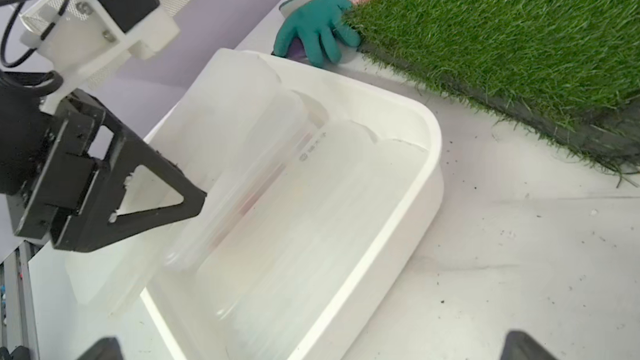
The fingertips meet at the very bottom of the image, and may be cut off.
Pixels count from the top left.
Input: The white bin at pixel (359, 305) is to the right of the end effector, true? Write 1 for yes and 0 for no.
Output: 1
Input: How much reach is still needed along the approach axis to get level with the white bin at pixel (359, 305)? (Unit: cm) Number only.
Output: 12.6
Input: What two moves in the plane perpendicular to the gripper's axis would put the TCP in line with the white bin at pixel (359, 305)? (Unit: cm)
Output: right by 3.4, then down by 12.8
